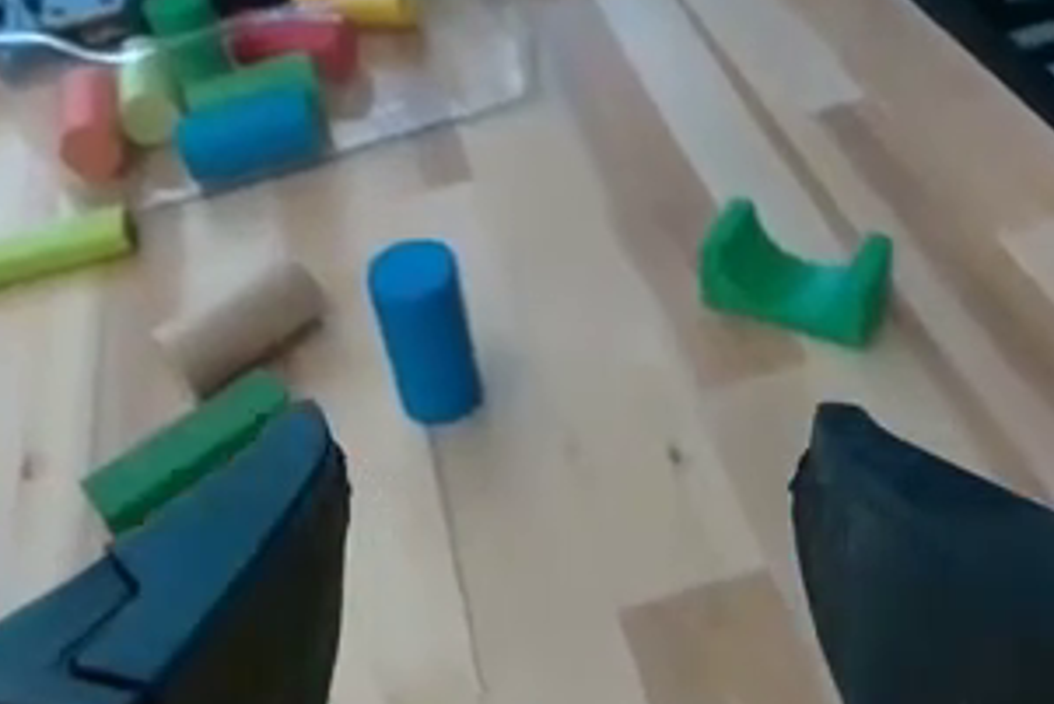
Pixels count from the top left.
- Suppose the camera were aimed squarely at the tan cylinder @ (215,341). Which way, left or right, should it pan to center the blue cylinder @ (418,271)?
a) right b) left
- a
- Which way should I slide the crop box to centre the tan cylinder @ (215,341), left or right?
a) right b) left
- b
